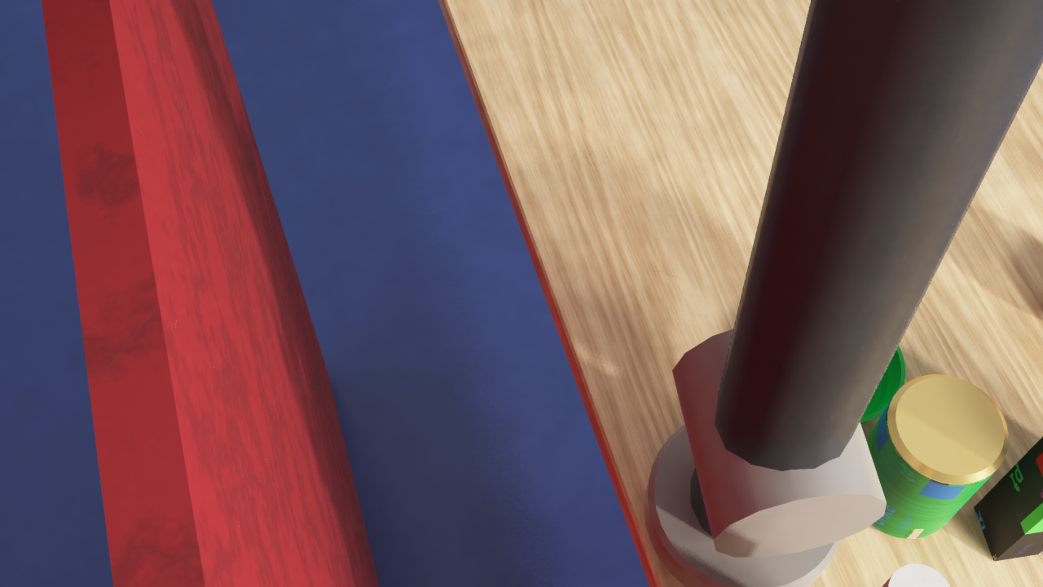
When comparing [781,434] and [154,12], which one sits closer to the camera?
[154,12]

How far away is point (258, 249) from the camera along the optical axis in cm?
78.5

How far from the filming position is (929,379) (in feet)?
2.390

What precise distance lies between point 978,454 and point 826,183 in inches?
14.16

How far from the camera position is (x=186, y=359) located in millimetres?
323

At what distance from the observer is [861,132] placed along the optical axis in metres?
0.383

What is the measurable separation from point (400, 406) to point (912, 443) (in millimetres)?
1018

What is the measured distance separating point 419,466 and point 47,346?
1.902 ft

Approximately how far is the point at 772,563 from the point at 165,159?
50.0 cm

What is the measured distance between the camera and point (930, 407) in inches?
28.29

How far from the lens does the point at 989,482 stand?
0.810 meters

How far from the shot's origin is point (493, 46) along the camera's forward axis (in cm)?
101.5

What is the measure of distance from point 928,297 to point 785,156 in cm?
50.2

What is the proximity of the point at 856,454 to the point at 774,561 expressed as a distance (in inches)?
5.35

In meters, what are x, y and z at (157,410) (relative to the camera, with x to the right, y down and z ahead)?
(-0.090, 0.029, 0.286)

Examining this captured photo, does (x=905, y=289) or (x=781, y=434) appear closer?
(x=905, y=289)

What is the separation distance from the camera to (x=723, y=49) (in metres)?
1.015

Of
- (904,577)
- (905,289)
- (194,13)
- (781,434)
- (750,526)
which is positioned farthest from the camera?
(194,13)

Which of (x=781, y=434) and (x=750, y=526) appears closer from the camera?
(x=781, y=434)

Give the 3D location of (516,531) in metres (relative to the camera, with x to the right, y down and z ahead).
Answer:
(-0.007, 0.317, 1.543)

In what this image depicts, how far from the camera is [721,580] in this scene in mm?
738

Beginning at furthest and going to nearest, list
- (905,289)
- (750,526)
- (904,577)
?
(750,526) → (904,577) → (905,289)

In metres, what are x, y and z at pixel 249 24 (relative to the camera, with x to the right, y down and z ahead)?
(-0.472, -0.468, 2.006)
